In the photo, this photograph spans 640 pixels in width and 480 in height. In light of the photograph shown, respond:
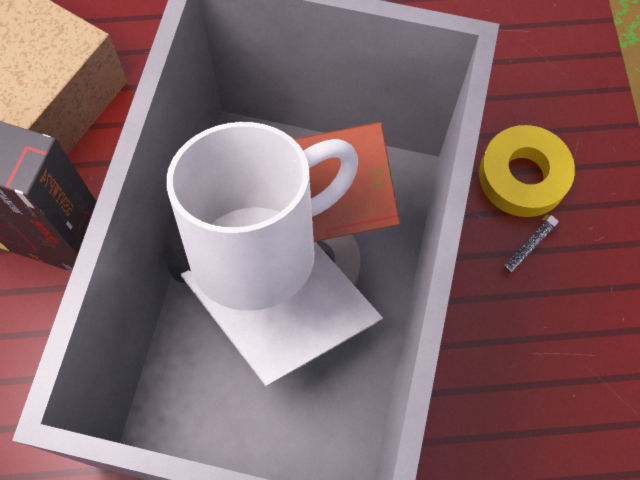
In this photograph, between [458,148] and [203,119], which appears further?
[203,119]

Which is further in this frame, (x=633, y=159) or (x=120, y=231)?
(x=633, y=159)

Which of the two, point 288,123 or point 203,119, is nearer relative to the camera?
point 203,119

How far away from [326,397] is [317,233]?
138 millimetres

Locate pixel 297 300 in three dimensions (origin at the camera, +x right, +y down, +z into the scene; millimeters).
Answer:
(-15, 42, 558)

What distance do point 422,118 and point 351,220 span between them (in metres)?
0.131

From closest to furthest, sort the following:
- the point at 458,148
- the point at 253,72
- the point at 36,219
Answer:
the point at 458,148 → the point at 36,219 → the point at 253,72

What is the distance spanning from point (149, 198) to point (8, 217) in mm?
94

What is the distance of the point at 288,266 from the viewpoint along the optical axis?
443mm

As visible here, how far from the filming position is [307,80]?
0.585 m

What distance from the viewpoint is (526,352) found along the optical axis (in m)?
0.597

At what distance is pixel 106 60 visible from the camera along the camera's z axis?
0.626 meters

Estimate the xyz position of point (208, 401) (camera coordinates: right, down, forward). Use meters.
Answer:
(-0.079, 0.115, 0.580)

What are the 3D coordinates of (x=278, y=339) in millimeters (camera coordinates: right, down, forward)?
(-27, 65, 535)

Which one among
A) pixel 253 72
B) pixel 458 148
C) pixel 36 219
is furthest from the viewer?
pixel 253 72

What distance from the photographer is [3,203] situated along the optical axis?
0.493 metres

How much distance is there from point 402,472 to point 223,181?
192mm

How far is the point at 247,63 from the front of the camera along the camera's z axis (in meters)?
0.582

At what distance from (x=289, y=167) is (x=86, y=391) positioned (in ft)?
0.575

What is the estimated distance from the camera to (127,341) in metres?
0.533

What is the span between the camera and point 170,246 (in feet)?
1.806

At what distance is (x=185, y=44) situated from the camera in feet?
1.693

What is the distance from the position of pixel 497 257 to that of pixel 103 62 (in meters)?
0.336
